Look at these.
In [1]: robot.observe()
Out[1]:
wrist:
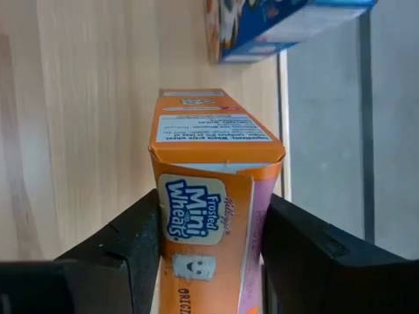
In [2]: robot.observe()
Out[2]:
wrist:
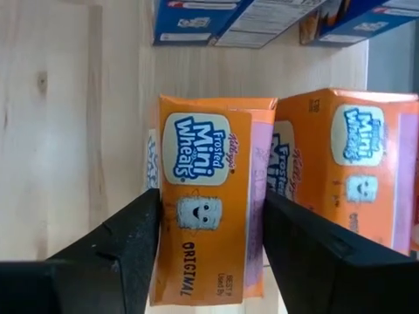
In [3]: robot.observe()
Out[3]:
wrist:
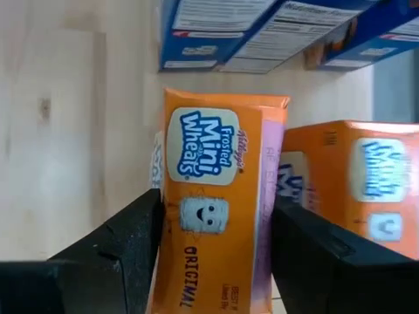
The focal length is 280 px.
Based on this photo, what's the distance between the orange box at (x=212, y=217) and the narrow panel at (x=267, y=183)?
2.0 centimetres

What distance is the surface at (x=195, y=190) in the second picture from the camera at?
9.0 centimetres

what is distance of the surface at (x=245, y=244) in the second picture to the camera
9.5 centimetres

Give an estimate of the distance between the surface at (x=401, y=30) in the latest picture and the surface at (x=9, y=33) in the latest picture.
27.4 centimetres

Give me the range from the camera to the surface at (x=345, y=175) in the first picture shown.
145.6 centimetres

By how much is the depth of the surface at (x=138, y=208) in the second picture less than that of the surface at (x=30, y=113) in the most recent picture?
13.4 centimetres

